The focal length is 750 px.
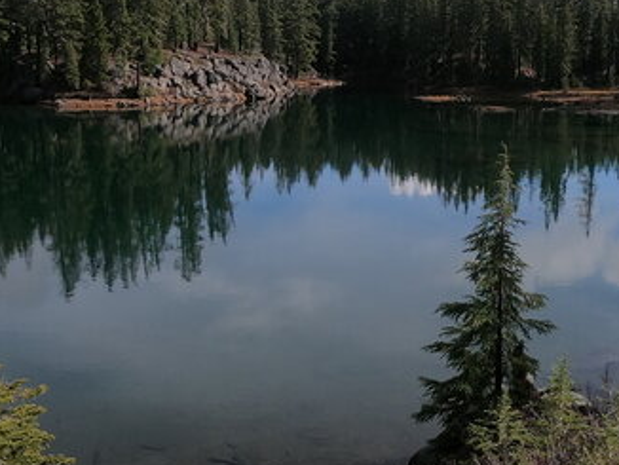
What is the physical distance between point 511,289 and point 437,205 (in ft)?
100

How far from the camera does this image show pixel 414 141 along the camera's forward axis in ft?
236

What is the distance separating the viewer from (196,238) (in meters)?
40.7

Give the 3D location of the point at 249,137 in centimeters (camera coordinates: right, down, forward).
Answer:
(-581, -965, 7481)

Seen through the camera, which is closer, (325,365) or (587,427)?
(587,427)

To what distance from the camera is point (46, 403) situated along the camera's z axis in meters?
21.7

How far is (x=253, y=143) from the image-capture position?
234 feet

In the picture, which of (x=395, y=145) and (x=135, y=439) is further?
(x=395, y=145)

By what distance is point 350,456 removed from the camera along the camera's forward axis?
740 inches

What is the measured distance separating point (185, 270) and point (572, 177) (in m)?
30.4

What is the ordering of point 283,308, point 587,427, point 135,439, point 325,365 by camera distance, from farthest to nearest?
point 283,308
point 325,365
point 135,439
point 587,427

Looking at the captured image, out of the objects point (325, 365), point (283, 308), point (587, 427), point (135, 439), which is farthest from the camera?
point (283, 308)

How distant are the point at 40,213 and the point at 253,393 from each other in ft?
87.8

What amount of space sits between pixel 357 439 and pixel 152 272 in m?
17.6

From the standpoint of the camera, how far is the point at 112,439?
778 inches

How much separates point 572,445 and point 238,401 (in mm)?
9981

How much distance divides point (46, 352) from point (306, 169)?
1453 inches

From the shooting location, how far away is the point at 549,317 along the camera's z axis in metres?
26.4

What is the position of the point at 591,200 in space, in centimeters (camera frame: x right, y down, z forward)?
(1793, -209, 4617)

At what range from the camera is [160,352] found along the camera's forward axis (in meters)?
25.4

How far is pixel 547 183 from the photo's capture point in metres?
50.0

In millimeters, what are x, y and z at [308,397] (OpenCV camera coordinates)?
(39, 4664, 21814)
